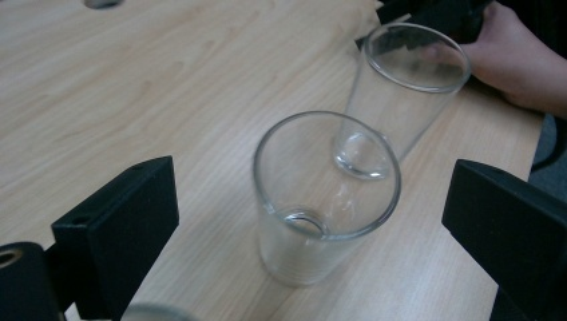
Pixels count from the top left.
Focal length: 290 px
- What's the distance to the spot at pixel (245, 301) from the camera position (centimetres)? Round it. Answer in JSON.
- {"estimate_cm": 19}
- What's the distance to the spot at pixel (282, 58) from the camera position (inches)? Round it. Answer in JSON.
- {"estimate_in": 13}
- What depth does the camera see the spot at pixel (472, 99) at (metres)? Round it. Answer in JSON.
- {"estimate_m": 0.31}
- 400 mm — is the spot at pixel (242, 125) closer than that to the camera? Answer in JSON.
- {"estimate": true}
